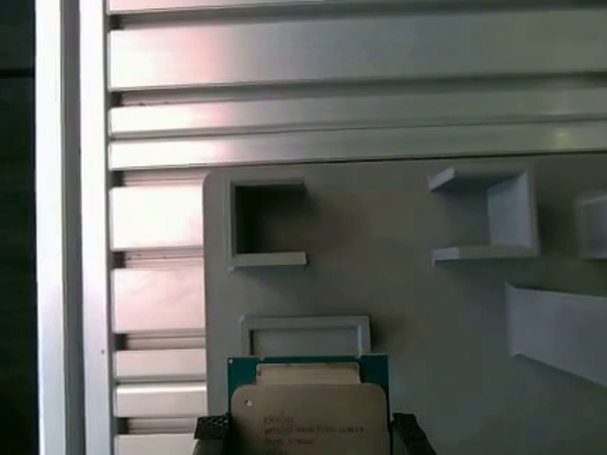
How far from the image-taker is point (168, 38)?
276 millimetres

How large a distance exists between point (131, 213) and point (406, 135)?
0.458ft

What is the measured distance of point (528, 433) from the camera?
0.863 feet

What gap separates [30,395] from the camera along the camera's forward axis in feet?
3.504

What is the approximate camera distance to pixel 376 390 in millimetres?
155

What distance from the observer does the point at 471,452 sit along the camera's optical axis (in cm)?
26.2

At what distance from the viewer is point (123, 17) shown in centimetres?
27.8

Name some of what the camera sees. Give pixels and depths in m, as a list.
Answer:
- cpu (304, 431): 0.152 m
- grey fixture plate (435, 327): 0.264 m

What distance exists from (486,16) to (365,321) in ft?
0.534

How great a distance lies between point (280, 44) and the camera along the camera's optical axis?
277 millimetres

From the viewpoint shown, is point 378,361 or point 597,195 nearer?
point 378,361

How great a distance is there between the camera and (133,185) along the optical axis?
274 mm

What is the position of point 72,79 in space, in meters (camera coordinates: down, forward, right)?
(-0.075, 0.274, -0.116)

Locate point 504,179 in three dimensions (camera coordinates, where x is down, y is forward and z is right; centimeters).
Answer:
(-2.0, 24.2, 8.6)

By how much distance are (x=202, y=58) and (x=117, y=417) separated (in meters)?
0.181

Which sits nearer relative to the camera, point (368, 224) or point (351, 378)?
point (351, 378)

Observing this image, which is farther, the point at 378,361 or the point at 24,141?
the point at 24,141

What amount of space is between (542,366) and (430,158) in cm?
11.1
